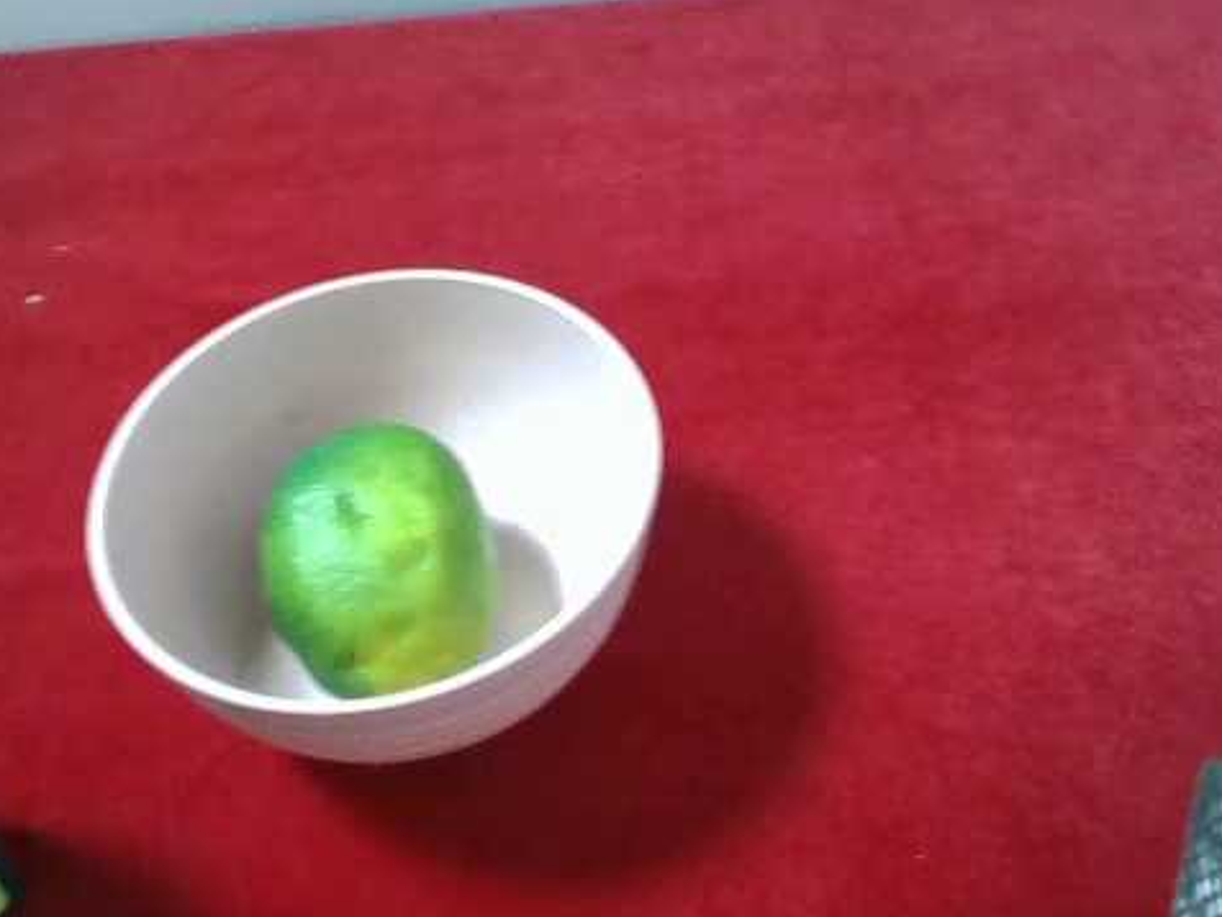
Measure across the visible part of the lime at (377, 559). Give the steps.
Real size ~ 6.0 cm
Opposite edges: (265, 582), (487, 538)
Apparent size = sqrt((487 - 265)**2 + (582 - 538)**2) = 226 px
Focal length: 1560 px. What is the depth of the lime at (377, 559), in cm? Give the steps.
Depth = focal length * real size / apparent size = 1560 * 6.0 / 226 = 41.4 cm
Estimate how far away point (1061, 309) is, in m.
0.510
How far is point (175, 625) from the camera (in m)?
0.414
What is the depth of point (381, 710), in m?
0.362
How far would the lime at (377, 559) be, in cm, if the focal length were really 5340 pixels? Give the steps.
Depth = focal length * real size / apparent size = 5340 * 6.0 / 226 = 141.8 cm
